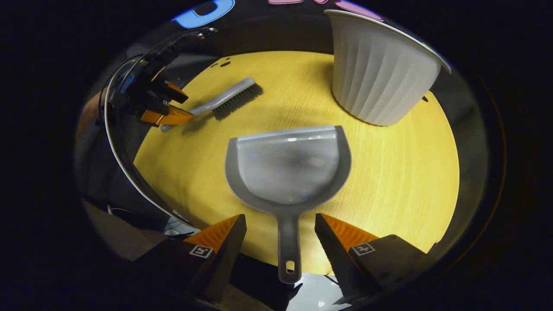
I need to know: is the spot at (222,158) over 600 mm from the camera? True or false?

False

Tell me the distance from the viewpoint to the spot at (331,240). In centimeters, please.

Looks like 8.9 cm.

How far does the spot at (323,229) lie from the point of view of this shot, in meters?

Estimated at 0.111 m.

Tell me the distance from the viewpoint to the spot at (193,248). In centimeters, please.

Its depth is about 6.0 cm.

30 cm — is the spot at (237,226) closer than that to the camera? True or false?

True

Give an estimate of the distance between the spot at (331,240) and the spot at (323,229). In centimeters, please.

My estimate is 2.2 cm.

